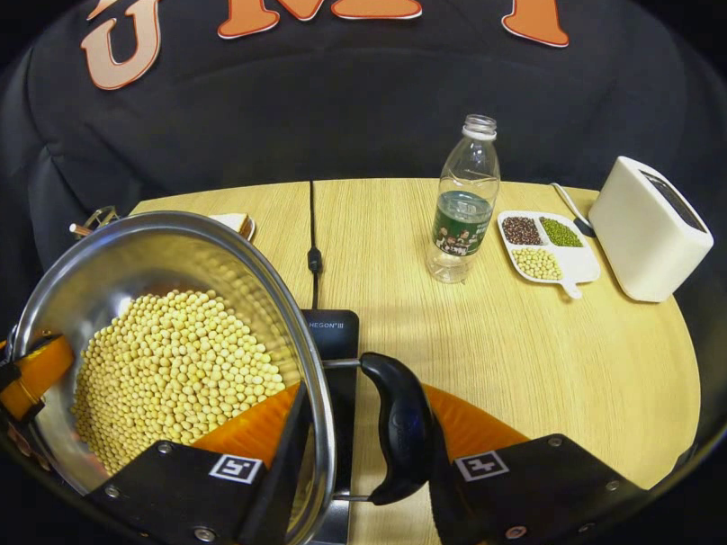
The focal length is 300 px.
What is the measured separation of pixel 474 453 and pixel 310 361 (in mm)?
75

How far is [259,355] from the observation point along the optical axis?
0.182 metres

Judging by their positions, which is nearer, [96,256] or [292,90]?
[96,256]

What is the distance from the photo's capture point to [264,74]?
397 millimetres

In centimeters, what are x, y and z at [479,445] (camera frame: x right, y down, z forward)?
(4.2, 6.8, 8.2)

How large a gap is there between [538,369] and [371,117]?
524 millimetres

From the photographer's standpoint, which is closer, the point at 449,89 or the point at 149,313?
the point at 149,313

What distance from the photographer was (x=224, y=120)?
0.468 m

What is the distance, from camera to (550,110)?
0.419 metres

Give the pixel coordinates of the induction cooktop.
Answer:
(335, 350)

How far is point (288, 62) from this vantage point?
38.2 centimetres

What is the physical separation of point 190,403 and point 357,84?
1.828 feet

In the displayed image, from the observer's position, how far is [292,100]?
1.463ft

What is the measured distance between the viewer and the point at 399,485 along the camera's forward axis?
90 mm

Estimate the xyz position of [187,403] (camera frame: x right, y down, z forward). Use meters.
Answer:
(-0.118, 0.100, 0.155)

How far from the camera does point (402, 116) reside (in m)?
0.476

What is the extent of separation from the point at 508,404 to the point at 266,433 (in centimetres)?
27.9

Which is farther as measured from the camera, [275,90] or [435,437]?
[275,90]
